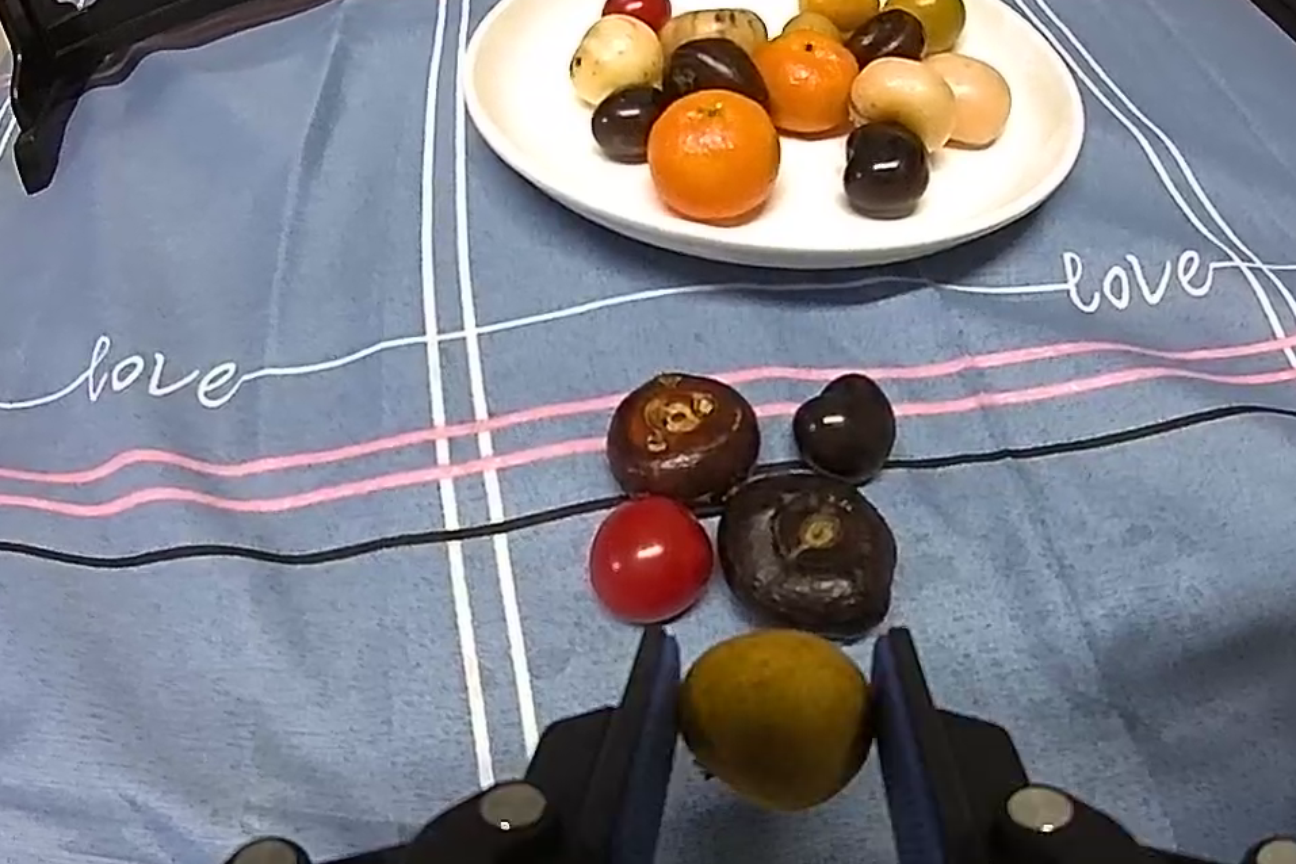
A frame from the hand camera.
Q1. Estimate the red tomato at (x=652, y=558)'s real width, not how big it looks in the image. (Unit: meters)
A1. 0.032

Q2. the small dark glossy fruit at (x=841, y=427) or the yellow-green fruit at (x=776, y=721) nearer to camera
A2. yellow-green fruit

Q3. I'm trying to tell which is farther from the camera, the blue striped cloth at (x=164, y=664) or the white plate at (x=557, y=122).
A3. white plate

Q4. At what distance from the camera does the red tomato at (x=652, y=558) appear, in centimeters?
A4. 20.1

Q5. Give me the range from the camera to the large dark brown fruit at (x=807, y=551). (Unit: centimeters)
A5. 20.8

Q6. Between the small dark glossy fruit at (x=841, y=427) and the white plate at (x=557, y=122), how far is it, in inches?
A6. 7.2

